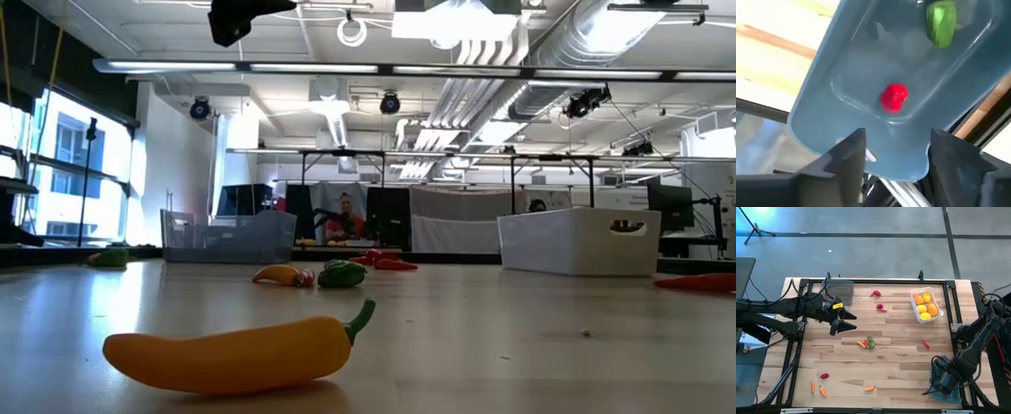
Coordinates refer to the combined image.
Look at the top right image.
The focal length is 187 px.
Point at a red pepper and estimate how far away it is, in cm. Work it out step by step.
Position in the image: (894, 96)
Edge pixels: (886, 110), (901, 83)
Apparent size = √((901 - 886)² + (110 - 83)²) = 31 px
Real size ≈ 3.8 cm
Depth = focal length × real size / apparent size = 187 × 3.8 / 31 = 22.9 cm
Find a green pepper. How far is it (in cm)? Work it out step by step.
Position in the image: (942, 21)
Edge pixels: (928, 26), (956, 22)
Apparent size = √((956 - 928)² + (26 - 22)²) = 28 px
Real size ≈ 2.4 cm
Depth = focal length × real size / apparent size = 187 × 2.4 / 28 = 16.0 cm
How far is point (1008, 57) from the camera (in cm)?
16.5
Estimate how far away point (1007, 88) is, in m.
0.226
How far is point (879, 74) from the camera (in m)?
0.209
